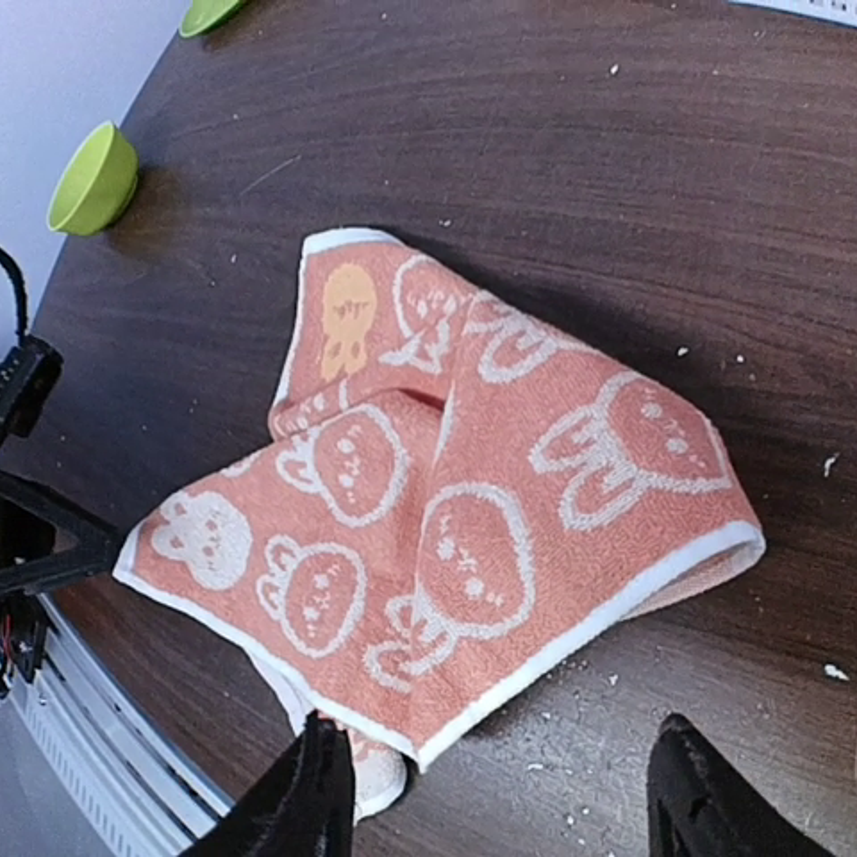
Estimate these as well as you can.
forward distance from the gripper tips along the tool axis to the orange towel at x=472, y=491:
9.9 centimeters
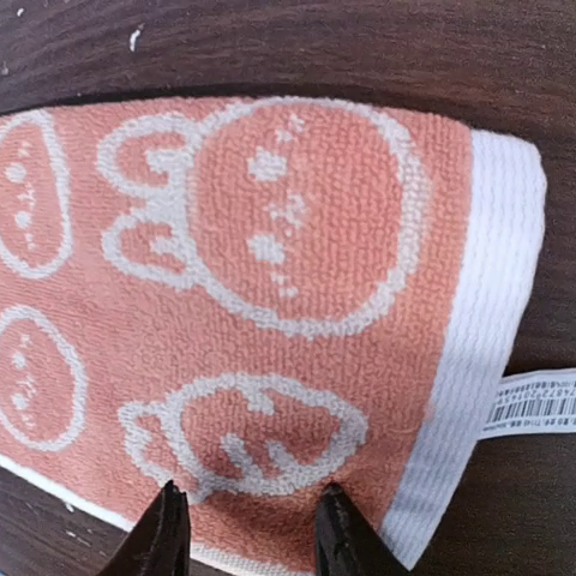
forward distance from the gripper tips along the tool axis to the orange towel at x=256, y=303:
1.2 centimeters
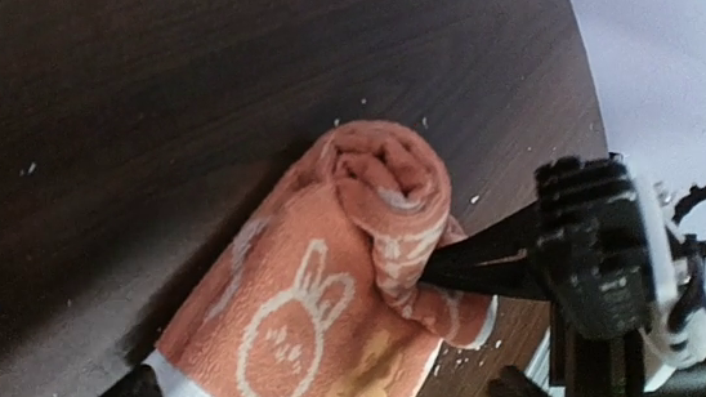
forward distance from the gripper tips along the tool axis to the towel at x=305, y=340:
5.6 centimeters
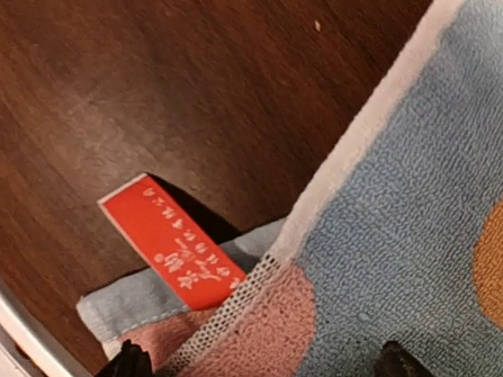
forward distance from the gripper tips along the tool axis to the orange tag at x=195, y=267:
0.8 centimeters
